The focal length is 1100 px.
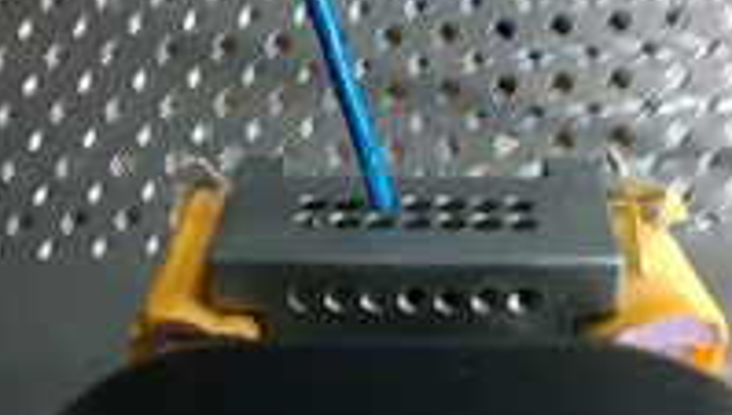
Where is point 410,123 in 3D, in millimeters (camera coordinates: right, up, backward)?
(17, 32, -415)

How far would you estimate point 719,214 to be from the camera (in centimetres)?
40.6

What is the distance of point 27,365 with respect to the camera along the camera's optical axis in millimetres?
449

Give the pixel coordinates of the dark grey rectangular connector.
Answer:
(406,247)

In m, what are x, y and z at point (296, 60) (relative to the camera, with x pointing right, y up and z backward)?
(-0.026, 0.056, -0.418)

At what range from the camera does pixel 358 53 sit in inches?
16.30

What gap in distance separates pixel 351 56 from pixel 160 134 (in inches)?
3.16

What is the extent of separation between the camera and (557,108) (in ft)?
1.34

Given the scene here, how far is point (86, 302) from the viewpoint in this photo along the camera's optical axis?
0.44m

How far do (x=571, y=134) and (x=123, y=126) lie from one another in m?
0.17

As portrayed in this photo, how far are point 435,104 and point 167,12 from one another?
0.11m

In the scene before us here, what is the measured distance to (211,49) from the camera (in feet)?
1.38

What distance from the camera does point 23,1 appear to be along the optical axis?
42.3 centimetres

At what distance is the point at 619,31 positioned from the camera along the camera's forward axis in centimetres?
40.1

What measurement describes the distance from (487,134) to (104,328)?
169 millimetres
